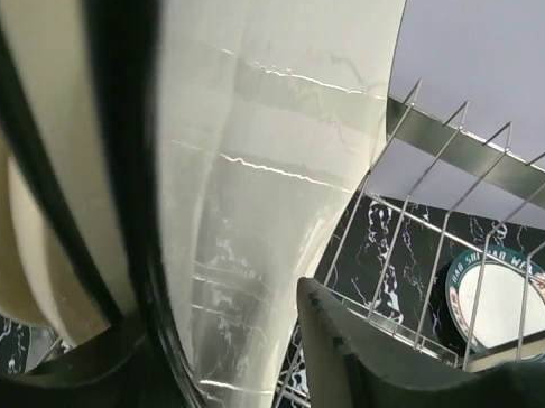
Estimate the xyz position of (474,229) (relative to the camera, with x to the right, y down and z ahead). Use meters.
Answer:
(0.334, 0.042, 0.732)

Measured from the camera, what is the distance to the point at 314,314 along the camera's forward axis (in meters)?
0.115

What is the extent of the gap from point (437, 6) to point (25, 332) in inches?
22.56

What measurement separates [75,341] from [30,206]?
0.047 metres

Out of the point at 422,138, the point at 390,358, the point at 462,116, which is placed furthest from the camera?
the point at 462,116

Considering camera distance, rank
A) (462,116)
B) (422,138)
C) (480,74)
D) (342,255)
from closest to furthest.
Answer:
(422,138), (480,74), (462,116), (342,255)

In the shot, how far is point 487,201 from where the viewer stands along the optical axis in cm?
71.6

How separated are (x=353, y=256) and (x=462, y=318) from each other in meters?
0.176

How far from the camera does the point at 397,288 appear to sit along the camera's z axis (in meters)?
0.639

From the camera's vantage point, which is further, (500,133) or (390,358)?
(500,133)

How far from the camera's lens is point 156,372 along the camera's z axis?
85 mm

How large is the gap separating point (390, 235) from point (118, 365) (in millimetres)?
652

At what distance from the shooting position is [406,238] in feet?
2.269

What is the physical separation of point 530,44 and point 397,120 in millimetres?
278

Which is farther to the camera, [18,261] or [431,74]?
[431,74]

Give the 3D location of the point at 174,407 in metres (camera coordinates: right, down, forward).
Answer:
(-0.025, 0.051, 0.105)

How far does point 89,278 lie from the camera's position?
8.4 centimetres

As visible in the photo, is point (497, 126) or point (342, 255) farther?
point (342, 255)

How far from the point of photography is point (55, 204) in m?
0.066

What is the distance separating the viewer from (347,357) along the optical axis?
8.1 centimetres

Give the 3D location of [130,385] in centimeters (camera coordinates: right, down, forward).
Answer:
(-2.3, 2.9, 6.7)

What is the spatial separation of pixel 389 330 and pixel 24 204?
1.912 ft

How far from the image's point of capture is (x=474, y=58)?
493 millimetres
